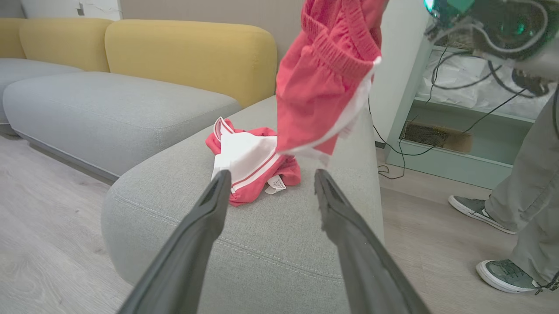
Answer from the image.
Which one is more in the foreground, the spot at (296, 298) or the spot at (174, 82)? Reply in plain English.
In the depth comparison of the spot at (296, 298) and the spot at (174, 82), the closer one is the spot at (296, 298).
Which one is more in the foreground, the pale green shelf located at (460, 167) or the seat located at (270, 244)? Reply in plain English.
In the depth comparison of the pale green shelf located at (460, 167) and the seat located at (270, 244), the closer one is the seat.
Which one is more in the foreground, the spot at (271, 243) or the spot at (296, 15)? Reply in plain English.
In the depth comparison of the spot at (271, 243) and the spot at (296, 15), the closer one is the spot at (271, 243).
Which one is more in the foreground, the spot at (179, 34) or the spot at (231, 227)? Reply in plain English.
In the depth comparison of the spot at (179, 34) and the spot at (231, 227), the closer one is the spot at (231, 227).
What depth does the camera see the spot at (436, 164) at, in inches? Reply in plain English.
The distance between the lens and the spot at (436, 164) is 48.9 inches.
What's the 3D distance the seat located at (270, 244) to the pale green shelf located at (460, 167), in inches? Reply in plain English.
The segment joining the seat located at (270, 244) and the pale green shelf located at (460, 167) has a length of 54.1 inches.
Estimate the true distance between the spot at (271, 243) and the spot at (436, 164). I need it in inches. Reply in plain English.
As the crow flies, the spot at (271, 243) to the spot at (436, 164) is 51.8 inches.
